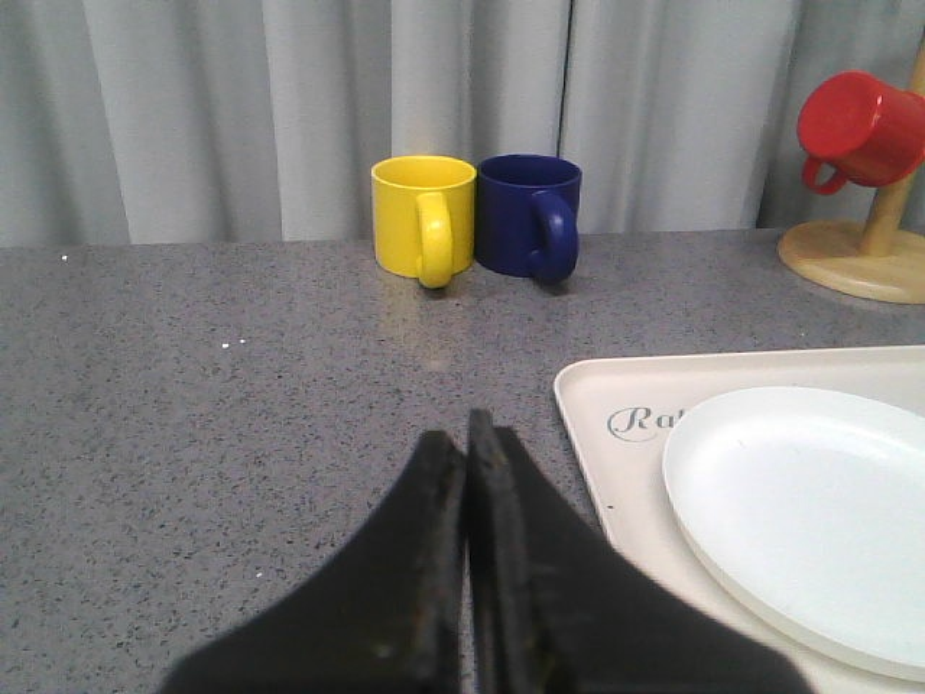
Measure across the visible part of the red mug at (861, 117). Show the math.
Actual span: about 8.2 cm
Edges: (861, 73), (861, 184)
Span in the image = 184 - 73 = 111 px
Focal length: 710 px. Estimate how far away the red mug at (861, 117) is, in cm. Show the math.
Distance from the camera = focal length * actual span / span in the image = 710 * 8.2 / 111 = 52.5 cm
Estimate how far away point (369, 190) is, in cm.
66.8
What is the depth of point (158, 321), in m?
0.53
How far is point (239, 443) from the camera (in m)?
0.41
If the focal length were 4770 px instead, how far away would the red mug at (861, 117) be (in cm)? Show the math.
Distance from the camera = focal length * actual span / span in the image = 4770 * 8.2 / 111 = 352.4 cm
